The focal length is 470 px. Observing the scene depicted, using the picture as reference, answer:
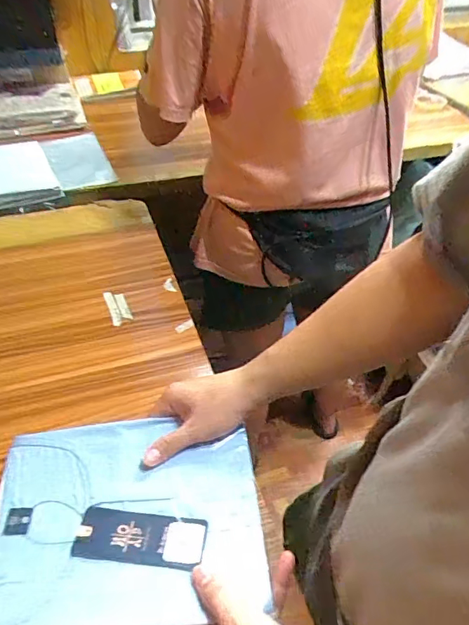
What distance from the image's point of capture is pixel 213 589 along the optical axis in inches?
14.38

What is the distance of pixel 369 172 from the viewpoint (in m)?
0.773

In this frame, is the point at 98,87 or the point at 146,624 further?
the point at 98,87

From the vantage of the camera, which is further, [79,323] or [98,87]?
[98,87]

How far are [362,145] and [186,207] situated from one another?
13.77 inches

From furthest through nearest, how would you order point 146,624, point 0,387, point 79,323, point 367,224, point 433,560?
point 367,224
point 79,323
point 0,387
point 146,624
point 433,560

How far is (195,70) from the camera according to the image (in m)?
0.643

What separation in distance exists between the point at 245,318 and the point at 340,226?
0.943ft

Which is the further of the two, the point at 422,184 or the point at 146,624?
the point at 422,184

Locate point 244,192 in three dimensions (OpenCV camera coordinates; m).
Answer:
(0.015, -0.187, 0.755)

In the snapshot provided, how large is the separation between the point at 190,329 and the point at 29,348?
0.705 ft

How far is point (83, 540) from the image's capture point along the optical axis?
418mm

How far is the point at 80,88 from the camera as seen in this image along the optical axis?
1213mm

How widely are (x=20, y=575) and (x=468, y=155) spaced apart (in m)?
0.495

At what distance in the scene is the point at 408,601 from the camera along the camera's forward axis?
26.8 centimetres

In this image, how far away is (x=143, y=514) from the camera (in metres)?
0.433

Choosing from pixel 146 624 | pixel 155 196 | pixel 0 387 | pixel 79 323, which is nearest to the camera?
pixel 146 624

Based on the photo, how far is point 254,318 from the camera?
0.972 m

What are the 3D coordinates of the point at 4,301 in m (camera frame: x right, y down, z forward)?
(-0.336, -0.015, 0.685)

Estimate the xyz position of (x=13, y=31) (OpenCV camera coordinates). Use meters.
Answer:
(-0.473, -0.597, 1.040)

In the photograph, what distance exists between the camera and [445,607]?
242 mm

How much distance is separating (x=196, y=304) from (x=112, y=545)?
1.955 ft

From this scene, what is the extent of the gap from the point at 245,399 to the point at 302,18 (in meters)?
0.591
